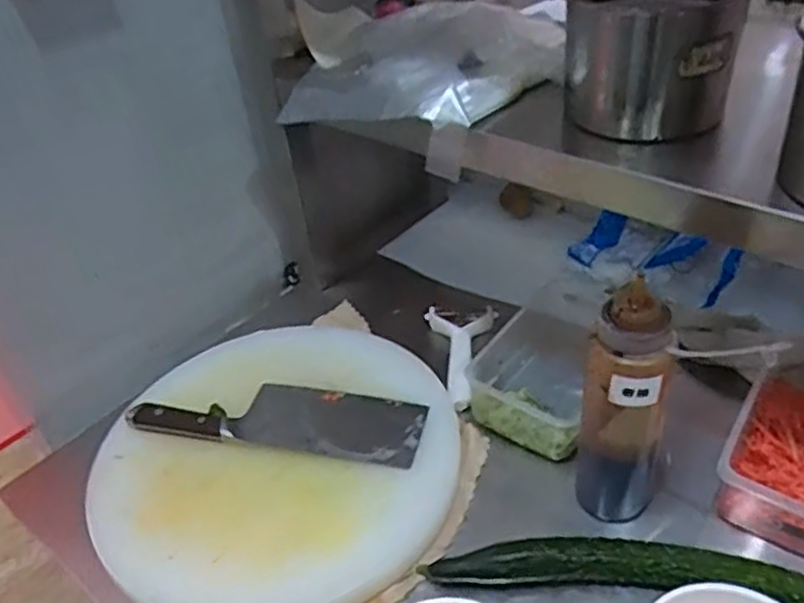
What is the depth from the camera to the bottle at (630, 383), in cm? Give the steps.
Opposite edges: (642, 275), (608, 523)
Physical span across the view ~ 21.0 cm
Span in pixels = sqrt((642 - 608)**2 + (523 - 275)**2) = 250 px
Focal length ~ 740 px
Distance = focal length * physical span / span in pixels = 740 * 21.0 / 250 = 62.2 cm
